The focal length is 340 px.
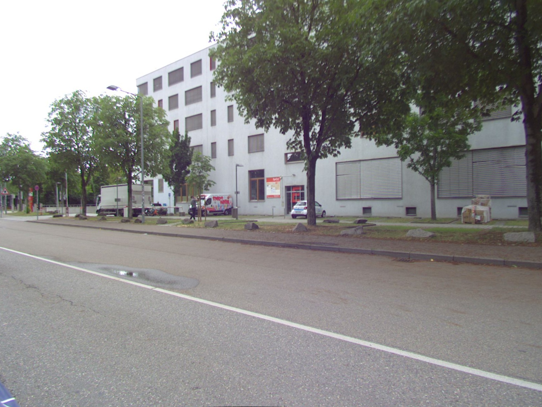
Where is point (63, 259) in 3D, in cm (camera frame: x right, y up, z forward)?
(-591, -155, 925)

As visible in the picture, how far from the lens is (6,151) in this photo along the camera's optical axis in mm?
43129

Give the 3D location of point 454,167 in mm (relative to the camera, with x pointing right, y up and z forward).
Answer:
(13690, 2624, 26364)

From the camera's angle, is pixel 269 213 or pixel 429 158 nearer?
pixel 429 158

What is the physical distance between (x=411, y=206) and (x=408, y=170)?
109 inches

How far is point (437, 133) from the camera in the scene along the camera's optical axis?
21.4 m

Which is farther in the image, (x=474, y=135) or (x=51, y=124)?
(x=51, y=124)

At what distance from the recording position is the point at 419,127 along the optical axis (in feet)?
79.4

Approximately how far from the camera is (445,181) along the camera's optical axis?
26683 millimetres

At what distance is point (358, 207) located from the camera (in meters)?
30.6

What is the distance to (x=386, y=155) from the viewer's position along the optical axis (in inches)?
1149

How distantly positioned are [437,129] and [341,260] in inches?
655

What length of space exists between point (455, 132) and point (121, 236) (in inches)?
859

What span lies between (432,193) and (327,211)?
8943mm

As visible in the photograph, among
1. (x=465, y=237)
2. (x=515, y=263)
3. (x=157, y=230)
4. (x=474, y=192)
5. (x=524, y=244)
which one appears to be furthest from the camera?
(x=474, y=192)

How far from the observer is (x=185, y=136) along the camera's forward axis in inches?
1583

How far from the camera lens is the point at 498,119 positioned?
2469cm

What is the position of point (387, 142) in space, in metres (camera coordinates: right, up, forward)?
(8.34, 4.27, 25.01)

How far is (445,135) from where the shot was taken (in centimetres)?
2155

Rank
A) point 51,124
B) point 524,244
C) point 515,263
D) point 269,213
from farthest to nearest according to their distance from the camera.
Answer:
point 269,213, point 51,124, point 524,244, point 515,263

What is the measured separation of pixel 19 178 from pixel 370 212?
40624mm

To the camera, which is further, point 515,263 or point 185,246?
point 185,246

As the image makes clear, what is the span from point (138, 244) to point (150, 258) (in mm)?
3818
